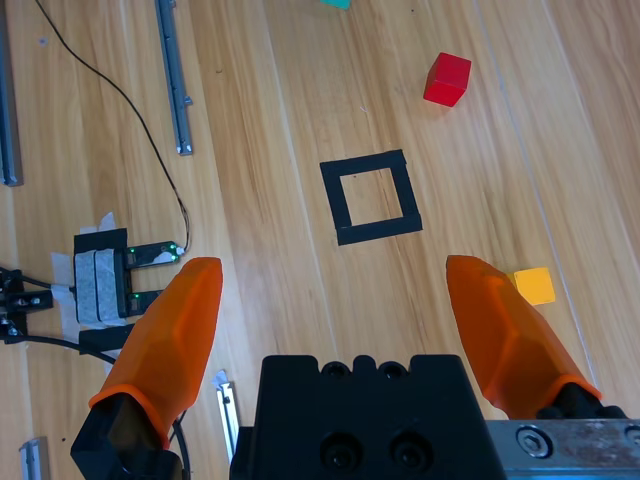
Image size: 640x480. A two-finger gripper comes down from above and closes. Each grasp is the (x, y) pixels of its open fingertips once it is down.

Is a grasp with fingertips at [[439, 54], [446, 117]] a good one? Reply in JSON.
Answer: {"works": true}

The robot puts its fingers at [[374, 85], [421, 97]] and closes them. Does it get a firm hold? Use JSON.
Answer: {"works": false, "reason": "finger_hits_object"}

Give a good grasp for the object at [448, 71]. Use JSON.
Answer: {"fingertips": [[409, 77], [475, 85]]}

